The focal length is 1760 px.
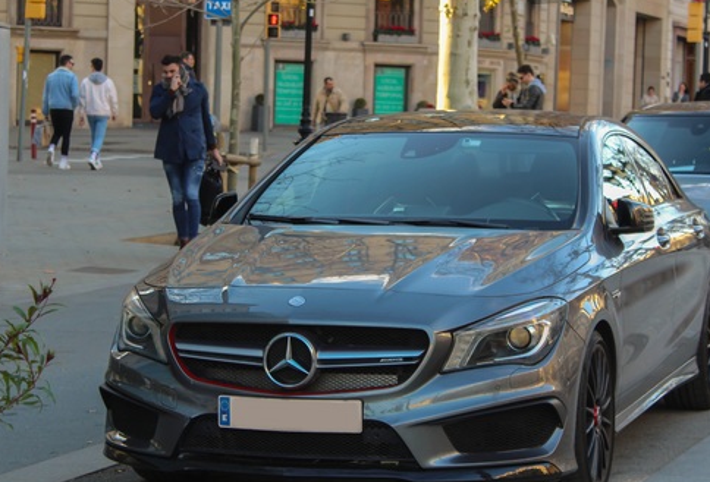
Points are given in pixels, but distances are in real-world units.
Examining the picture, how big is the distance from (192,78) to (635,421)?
807cm

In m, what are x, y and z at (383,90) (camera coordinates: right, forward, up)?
(0.80, 48.90, 4.20)

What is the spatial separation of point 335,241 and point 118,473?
1.35 metres

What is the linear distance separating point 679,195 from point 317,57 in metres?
38.8

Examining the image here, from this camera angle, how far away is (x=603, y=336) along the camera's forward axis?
22.6 ft

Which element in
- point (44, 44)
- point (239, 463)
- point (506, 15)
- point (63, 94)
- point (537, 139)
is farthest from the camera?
point (506, 15)

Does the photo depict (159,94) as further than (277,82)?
No

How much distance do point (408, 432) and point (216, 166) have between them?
392 inches

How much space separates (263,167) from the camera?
102ft

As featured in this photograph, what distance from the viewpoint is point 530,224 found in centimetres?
731

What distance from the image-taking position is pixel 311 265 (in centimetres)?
662

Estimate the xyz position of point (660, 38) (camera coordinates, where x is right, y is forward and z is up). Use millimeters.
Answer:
(11523, 66332, 7627)

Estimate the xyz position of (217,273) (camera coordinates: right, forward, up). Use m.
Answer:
(-0.52, 6.67, -0.12)

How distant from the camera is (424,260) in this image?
6.66 metres

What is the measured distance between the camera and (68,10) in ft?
143

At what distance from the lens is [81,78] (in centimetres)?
4349

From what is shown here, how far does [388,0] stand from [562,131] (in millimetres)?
41671

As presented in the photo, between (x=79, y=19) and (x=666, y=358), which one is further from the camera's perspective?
(x=79, y=19)

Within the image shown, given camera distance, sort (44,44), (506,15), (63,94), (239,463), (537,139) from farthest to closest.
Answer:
(506,15) → (44,44) → (63,94) → (537,139) → (239,463)

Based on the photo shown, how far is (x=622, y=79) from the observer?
62.5m

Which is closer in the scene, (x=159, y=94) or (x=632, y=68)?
(x=159, y=94)

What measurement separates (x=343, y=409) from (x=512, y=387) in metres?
0.59

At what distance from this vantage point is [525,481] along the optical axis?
6205 millimetres
